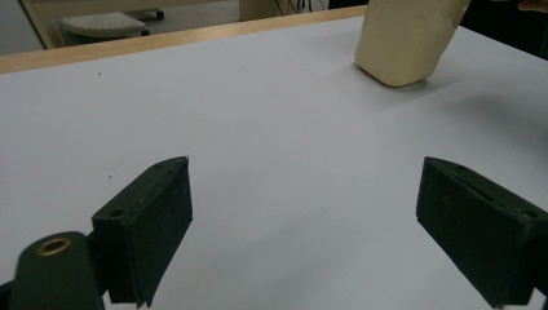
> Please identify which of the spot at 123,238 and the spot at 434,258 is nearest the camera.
the spot at 123,238
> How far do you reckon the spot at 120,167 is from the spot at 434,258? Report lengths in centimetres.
23.7 centimeters
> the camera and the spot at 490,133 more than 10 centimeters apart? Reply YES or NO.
YES
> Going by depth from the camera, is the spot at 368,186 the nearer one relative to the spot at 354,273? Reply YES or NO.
NO
